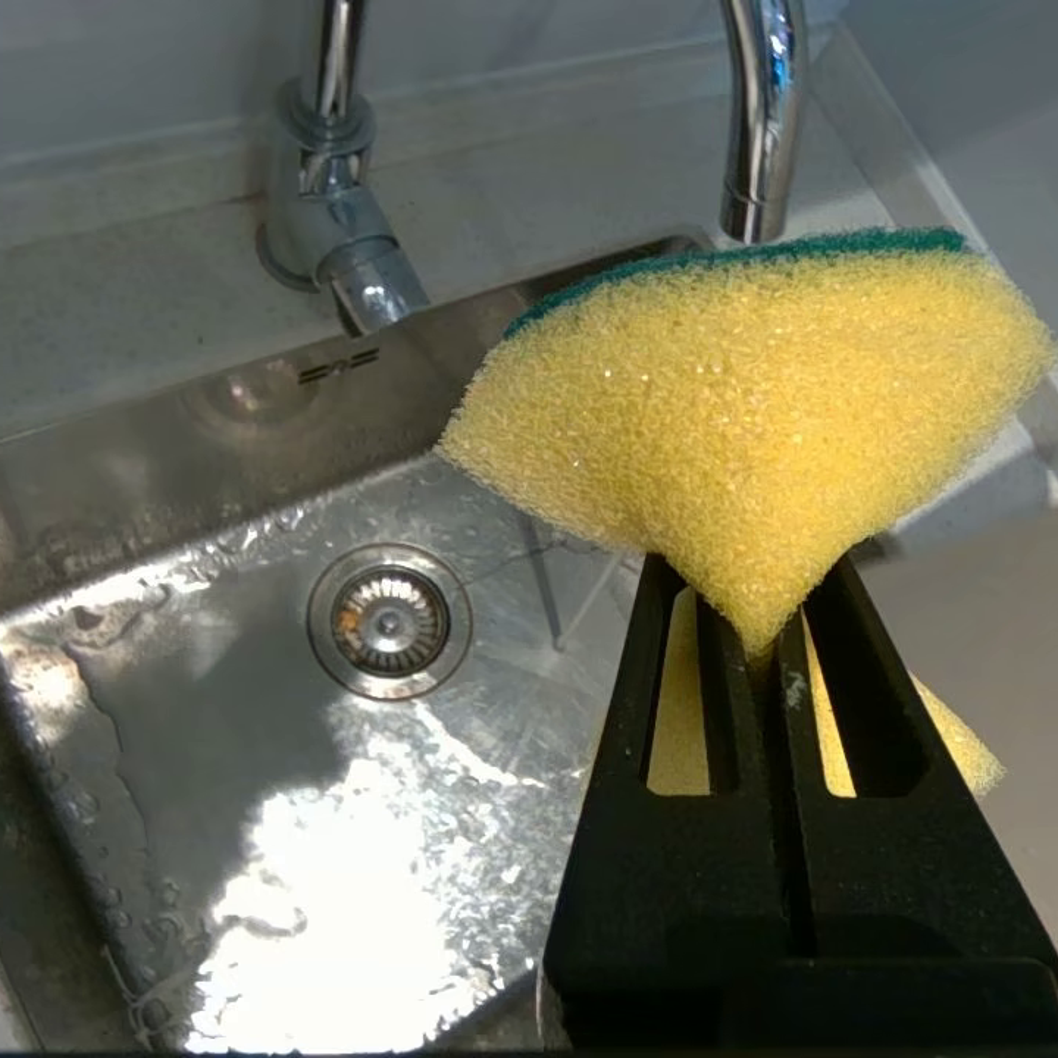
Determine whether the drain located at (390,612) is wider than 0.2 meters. no
